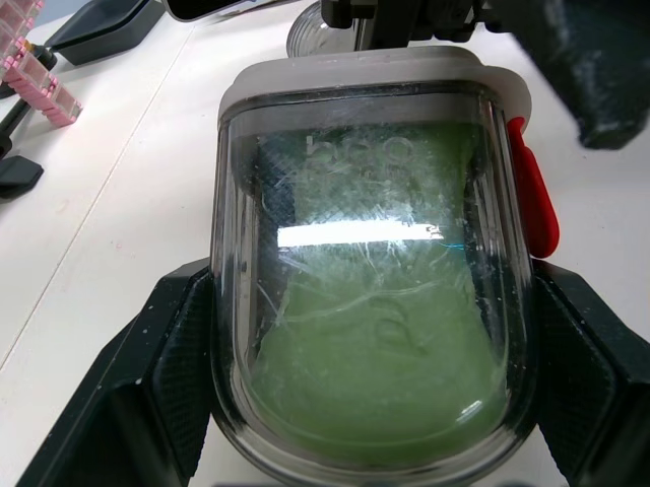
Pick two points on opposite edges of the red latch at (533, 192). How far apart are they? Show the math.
Real size ≈ 3.2 cm
Opposite edges: (517, 118), (548, 257)
Size in the image = √((548 − 517)² + (257 − 118)²) = 142 px
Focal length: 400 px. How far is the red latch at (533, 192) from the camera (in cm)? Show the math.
Depth = focal length × real size / size in the image = 400 × 3.2 / 142 = 9.0 cm
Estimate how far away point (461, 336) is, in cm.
6.8
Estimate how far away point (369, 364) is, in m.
0.068
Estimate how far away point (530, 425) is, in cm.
6.9
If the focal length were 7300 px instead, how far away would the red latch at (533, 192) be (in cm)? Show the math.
Depth = focal length × real size / size in the image = 7300 × 3.2 / 142 = 164.5 cm
